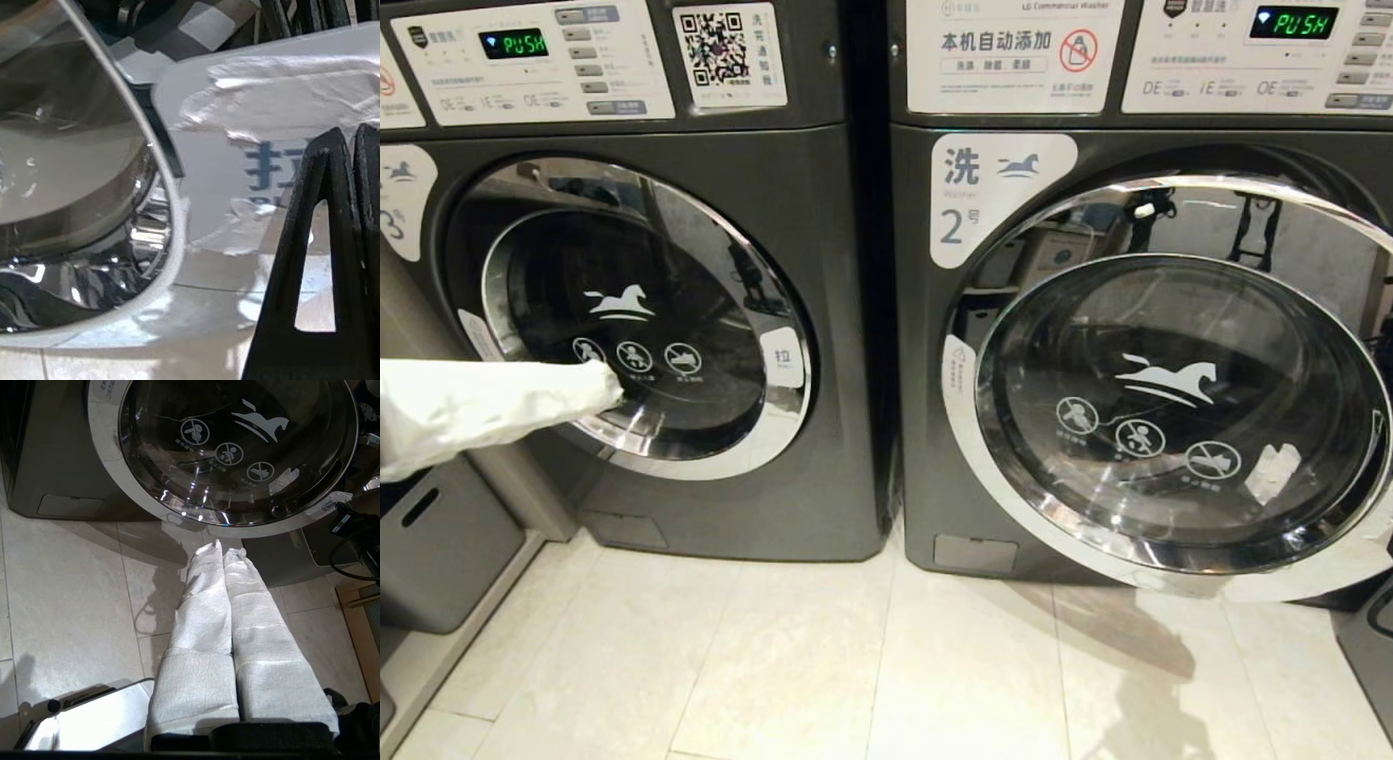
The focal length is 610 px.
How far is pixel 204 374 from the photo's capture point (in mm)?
730

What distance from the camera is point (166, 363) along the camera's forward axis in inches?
29.10

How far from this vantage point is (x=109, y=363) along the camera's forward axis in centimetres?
74.7

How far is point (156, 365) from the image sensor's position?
74.1 cm
